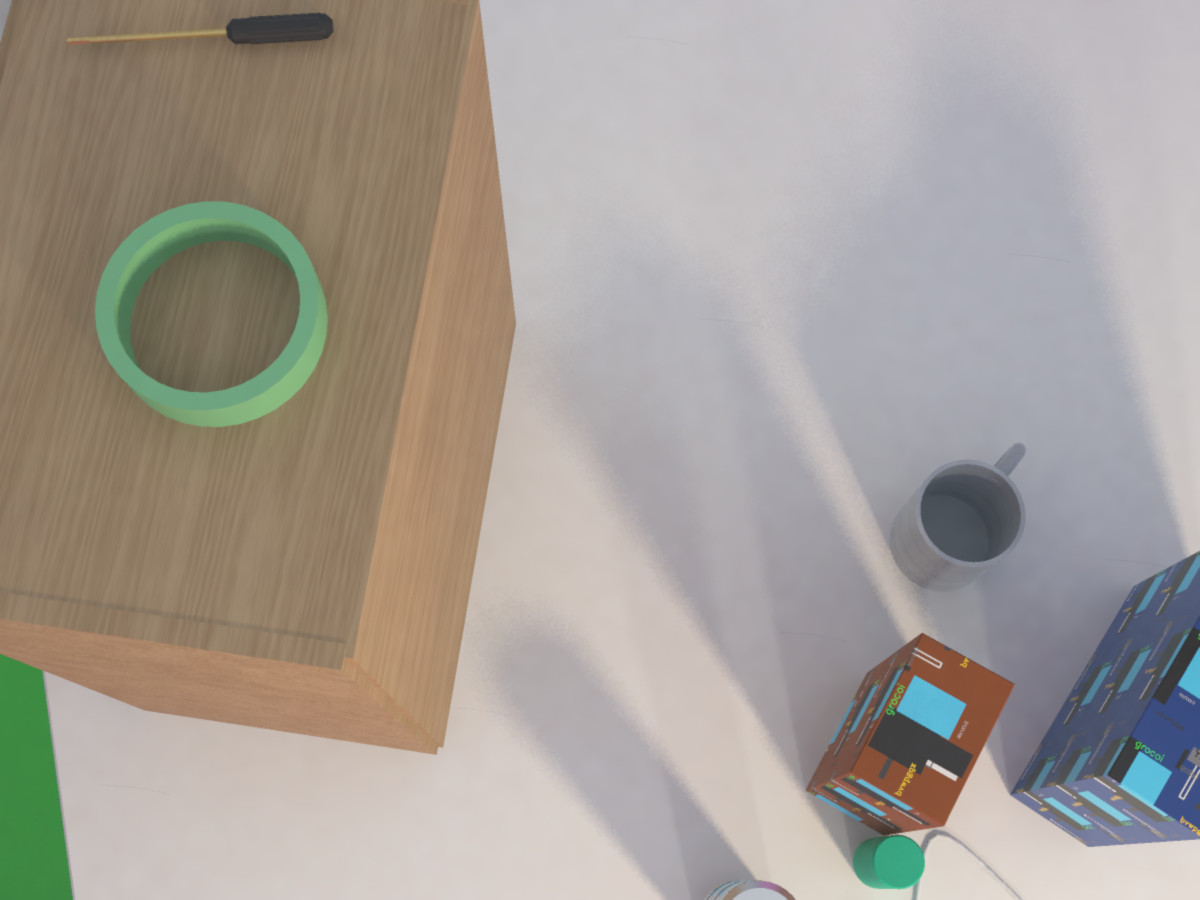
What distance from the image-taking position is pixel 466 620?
1075mm

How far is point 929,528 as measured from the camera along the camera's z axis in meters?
1.091

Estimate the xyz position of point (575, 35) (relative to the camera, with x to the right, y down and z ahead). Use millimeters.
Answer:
(-18, -313, 1193)

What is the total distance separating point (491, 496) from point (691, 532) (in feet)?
0.462

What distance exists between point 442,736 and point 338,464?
1.387ft

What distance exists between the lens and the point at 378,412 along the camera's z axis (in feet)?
2.167

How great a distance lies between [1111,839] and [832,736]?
0.186 metres

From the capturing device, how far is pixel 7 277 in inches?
26.55

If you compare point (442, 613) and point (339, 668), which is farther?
point (442, 613)

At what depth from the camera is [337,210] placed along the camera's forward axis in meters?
0.684

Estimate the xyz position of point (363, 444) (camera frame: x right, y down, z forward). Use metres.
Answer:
(-0.098, -0.002, 0.657)

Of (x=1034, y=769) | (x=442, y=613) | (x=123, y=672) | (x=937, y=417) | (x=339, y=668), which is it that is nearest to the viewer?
(x=339, y=668)

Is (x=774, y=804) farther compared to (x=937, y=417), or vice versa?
(x=937, y=417)

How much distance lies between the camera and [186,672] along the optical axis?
742 millimetres

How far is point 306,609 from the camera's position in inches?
25.13

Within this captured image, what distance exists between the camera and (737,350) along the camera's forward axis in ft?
3.701

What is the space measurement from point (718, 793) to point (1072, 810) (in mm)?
225

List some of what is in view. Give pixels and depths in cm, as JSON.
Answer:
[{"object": "mug", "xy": [959, 522], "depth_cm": 109.3}, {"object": "box", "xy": [910, 738], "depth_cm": 87.9}]
